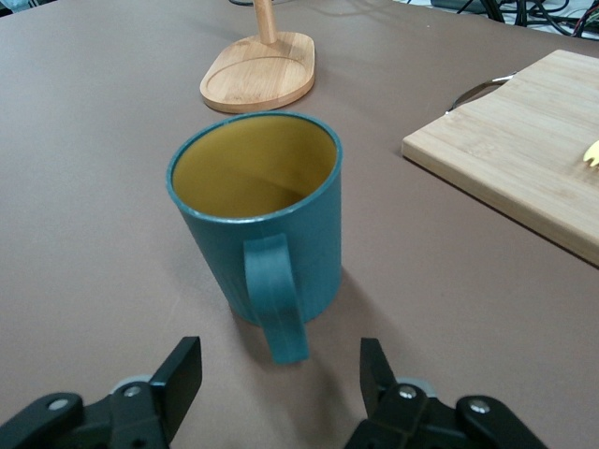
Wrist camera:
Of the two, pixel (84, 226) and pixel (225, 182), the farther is pixel (84, 226).
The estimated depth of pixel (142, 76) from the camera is 50.0 centimetres.
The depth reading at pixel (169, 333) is 22.0 centimetres.
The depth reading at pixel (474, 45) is 45.6 centimetres.
